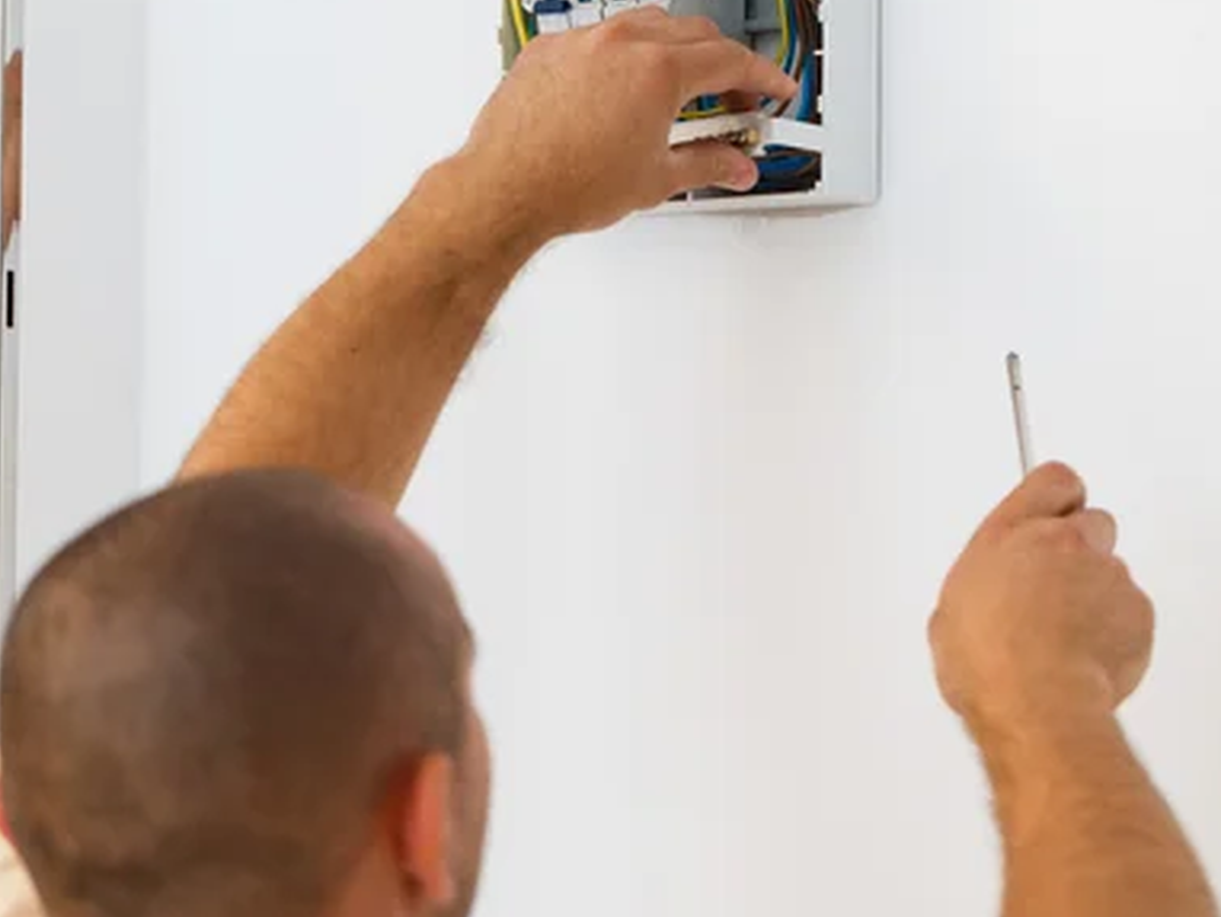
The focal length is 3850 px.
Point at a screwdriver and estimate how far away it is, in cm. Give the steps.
Pixel: (1021, 413)
Opposite edges: (1011, 353), (1030, 474)
Apparent span = √((1030 - 1011)² + (474 - 353)²) = 122 px
Physical span ≈ 5.3 cm
Distance = focal length · physical span / apparent span = 3850 · 5.3 / 122 = 167.3 cm
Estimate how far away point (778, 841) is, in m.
1.903
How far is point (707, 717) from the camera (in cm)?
192.8
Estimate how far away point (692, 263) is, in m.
1.922
